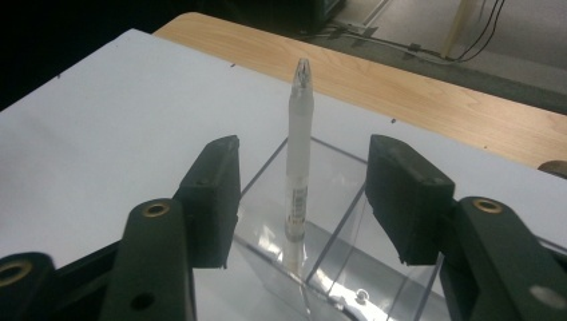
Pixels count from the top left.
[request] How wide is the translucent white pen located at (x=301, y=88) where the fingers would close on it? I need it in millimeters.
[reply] about 10 mm
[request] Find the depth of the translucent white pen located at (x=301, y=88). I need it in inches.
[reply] about 4.9 in
